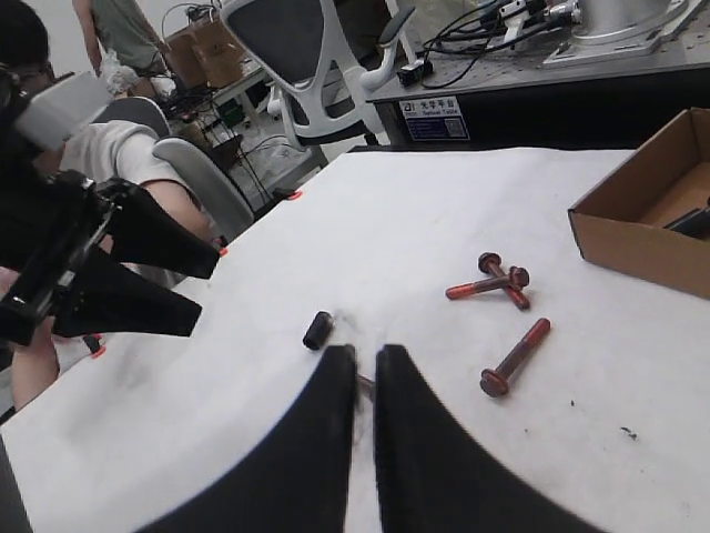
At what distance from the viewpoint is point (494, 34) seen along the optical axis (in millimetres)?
792

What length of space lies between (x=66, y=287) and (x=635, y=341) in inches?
13.43

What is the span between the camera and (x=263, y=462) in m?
0.074

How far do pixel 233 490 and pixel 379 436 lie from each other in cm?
4.2

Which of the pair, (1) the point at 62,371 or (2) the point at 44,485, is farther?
(1) the point at 62,371

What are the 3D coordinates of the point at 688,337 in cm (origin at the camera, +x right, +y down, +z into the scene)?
(20.4, 5.8, 33.9)

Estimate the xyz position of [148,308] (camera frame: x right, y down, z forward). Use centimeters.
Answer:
(-12.1, 3.7, 30.8)

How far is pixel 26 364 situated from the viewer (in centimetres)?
73.2

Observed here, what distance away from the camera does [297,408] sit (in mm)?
89

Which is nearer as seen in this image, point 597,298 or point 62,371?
point 597,298

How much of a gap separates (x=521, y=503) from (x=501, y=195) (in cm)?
52.1

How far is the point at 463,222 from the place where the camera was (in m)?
0.556

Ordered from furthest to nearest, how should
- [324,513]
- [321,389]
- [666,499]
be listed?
[666,499], [321,389], [324,513]

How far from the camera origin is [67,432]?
0.572 m

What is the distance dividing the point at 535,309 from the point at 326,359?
335 mm

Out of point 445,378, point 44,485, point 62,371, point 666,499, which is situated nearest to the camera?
point 666,499

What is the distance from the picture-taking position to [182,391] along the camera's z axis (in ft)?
1.768

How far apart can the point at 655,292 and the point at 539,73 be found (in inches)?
13.97

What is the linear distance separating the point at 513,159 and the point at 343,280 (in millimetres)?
240

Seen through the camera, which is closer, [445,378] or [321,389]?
[321,389]

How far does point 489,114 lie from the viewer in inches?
28.10

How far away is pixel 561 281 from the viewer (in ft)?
1.395

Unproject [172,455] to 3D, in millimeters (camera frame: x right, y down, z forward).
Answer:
(-161, 181, 465)
